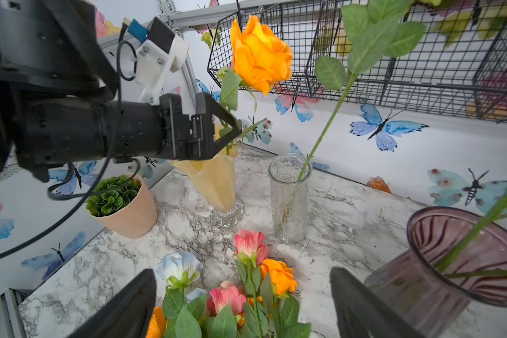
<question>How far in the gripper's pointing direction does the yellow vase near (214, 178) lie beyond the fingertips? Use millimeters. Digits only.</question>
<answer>257</answer>
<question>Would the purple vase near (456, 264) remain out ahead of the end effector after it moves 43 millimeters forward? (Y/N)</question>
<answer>Y</answer>
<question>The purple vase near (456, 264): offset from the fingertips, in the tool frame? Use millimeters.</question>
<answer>254 to the right, 103 down, 95 forward</answer>
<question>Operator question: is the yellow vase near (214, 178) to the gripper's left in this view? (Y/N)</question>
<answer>Y</answer>
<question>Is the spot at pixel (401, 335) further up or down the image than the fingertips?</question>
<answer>down</answer>
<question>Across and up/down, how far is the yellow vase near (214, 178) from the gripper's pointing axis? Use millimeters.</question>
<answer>47 to the left, 86 down</answer>
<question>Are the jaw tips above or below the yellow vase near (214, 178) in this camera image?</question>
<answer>below</answer>
